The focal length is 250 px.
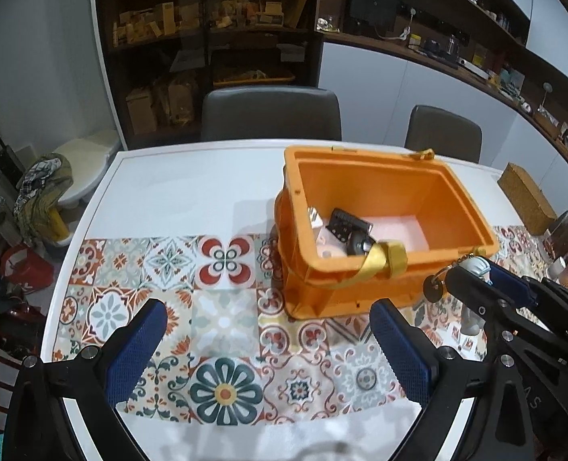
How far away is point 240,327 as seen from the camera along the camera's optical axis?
310mm

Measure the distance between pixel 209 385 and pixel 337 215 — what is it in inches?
12.44

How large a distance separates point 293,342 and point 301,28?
1.042 metres

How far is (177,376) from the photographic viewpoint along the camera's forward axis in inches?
10.06

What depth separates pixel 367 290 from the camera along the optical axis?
29.6 cm

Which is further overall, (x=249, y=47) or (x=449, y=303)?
(x=249, y=47)

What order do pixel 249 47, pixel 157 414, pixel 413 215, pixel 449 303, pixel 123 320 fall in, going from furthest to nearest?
1. pixel 249 47
2. pixel 413 215
3. pixel 449 303
4. pixel 123 320
5. pixel 157 414

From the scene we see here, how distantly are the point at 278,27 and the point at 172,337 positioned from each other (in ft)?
3.488

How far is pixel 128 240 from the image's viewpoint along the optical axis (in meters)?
0.377

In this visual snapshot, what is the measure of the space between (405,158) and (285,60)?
1207 millimetres

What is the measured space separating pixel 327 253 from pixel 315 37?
85.6cm

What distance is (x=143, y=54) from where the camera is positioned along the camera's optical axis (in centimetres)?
85.8

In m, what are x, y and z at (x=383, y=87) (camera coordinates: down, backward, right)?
(-0.605, -0.866, 0.432)

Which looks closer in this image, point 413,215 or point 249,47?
point 413,215

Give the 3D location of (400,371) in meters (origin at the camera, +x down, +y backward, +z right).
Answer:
(0.055, -0.078, 0.047)

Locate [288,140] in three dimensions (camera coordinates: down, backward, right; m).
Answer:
(-0.228, -0.601, 0.013)

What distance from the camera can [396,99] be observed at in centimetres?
91.5

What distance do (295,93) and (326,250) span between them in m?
0.462

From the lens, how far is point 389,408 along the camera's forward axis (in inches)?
9.73

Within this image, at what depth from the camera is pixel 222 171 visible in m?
0.510

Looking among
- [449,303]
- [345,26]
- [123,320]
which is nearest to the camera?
[123,320]

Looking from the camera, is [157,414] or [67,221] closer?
[157,414]

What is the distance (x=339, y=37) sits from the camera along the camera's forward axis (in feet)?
2.272
